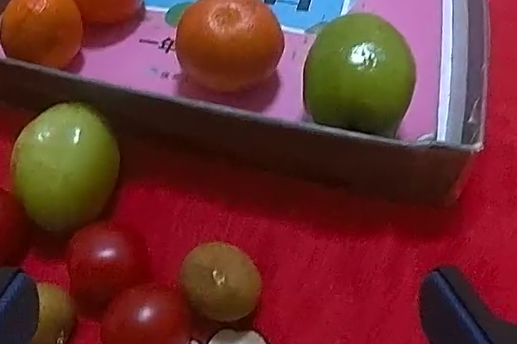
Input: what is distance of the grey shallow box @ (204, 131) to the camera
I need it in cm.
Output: about 17.5 centimetres
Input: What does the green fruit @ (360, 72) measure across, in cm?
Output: about 3.8 centimetres
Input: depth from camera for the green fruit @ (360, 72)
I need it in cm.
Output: about 15.6 centimetres
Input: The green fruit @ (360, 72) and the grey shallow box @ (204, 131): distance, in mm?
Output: about 57 millimetres
